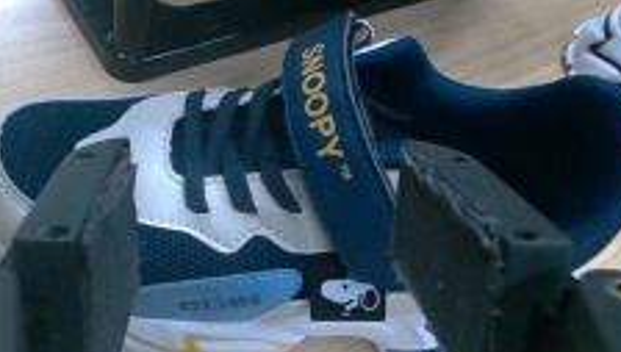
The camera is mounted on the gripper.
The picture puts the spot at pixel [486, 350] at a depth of 3.4 inches.
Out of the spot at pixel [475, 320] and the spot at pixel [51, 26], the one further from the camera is the spot at pixel [51, 26].
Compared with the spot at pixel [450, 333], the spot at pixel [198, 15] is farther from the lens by 7.6 inches.
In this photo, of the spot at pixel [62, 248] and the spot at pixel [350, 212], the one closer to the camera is the spot at pixel [62, 248].
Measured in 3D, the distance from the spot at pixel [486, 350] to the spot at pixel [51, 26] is 10.0 inches.
